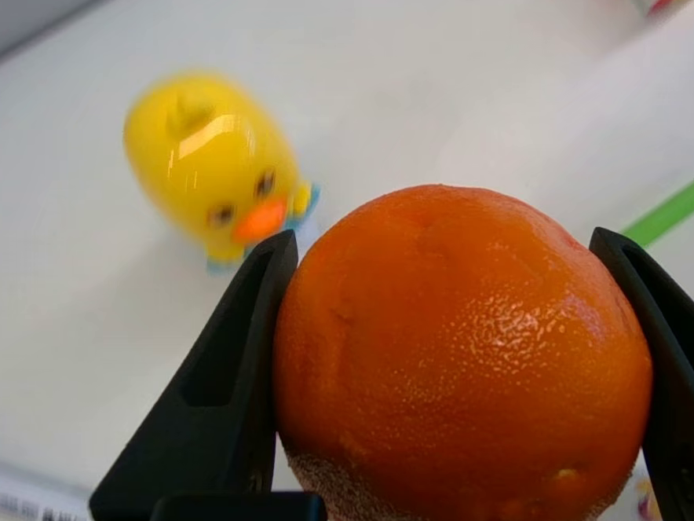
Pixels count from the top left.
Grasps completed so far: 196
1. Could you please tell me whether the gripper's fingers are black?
Yes, they are black.
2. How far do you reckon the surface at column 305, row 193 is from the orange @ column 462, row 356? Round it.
Approximately 0.17 metres.
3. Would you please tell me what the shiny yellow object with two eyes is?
It appears to be a toy duck.
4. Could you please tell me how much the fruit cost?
I'm sorry, but the photo doesn't show what the fruit cost.
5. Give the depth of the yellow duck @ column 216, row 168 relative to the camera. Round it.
Approximately 0.16 metres.
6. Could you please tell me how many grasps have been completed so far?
So far, 196 grasps have been completed.
